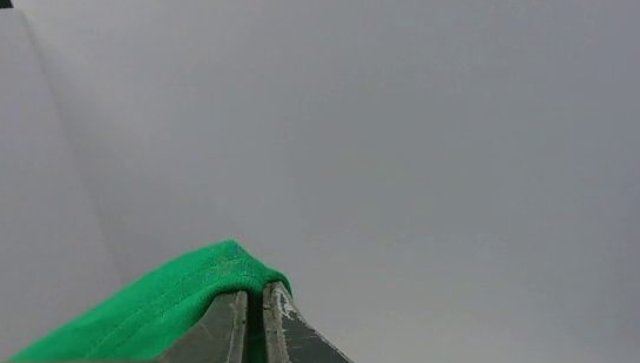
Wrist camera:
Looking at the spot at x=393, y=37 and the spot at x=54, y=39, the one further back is the spot at x=54, y=39.
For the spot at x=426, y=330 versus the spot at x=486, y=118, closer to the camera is the spot at x=486, y=118.
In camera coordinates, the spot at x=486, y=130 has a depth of 75 cm.
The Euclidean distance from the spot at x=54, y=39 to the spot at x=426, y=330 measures 91 cm.
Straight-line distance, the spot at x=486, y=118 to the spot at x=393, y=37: 17 cm.
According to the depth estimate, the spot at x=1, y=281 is 90 cm from the camera.
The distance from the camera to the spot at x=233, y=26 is 84 cm.
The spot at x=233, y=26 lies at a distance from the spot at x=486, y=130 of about 43 cm.
